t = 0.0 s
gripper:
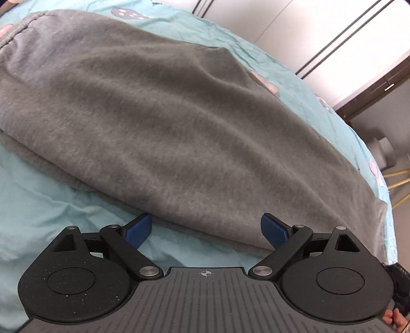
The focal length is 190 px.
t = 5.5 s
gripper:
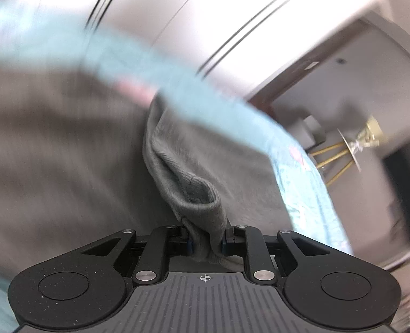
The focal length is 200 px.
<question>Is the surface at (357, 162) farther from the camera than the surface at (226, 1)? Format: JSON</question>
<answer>{"value": true}</answer>
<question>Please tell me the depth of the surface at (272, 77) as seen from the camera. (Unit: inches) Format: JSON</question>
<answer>{"value_in": 53.0}</answer>
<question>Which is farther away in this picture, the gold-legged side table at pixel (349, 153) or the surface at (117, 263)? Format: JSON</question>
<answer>{"value": "gold-legged side table at pixel (349, 153)"}</answer>
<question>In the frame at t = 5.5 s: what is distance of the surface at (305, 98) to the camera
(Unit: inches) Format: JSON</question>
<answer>{"value_in": 83.7}</answer>
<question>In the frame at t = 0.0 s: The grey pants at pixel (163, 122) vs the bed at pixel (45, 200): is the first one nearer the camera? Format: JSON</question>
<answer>{"value": false}</answer>
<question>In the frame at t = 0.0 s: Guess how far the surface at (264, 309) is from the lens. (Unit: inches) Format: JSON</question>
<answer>{"value_in": 1.7}</answer>
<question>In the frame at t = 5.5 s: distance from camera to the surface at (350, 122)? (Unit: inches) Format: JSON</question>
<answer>{"value_in": 70.4}</answer>
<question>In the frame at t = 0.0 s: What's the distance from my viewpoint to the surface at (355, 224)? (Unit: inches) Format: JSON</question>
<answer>{"value_in": 10.0}</answer>
